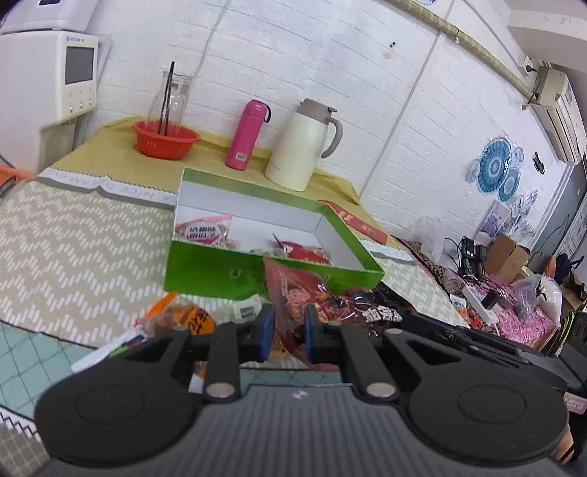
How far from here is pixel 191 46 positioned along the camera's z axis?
1.834ft

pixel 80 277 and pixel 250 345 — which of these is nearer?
pixel 250 345

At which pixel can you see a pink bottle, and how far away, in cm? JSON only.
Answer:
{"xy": [248, 136], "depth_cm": 69.0}

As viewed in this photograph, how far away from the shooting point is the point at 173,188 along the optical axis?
469mm

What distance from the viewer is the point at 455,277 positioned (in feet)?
2.923

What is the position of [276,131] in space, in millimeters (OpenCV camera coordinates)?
(-78, -341, 779)

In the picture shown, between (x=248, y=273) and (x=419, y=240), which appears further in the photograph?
(x=419, y=240)

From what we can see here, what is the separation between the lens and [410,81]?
0.782 metres

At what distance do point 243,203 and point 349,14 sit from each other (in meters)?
0.692

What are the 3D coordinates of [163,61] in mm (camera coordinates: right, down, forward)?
(-384, -504, 558)

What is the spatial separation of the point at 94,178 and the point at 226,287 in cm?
34.6

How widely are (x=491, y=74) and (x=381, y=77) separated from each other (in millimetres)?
618

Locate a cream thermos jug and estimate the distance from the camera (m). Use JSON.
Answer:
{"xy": [305, 145], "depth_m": 0.711}

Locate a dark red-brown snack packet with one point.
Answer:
[294,294]

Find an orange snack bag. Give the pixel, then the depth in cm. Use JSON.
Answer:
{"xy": [183, 319], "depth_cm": 19.9}

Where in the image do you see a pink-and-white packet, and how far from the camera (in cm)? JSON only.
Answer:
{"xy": [204, 231], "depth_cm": 31.5}

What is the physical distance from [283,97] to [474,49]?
0.807m

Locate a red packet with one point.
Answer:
[306, 253]

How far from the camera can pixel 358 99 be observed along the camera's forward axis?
78.5 centimetres

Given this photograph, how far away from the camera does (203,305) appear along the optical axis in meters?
0.278

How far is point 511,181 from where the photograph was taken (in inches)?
47.64

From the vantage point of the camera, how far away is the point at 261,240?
443 millimetres
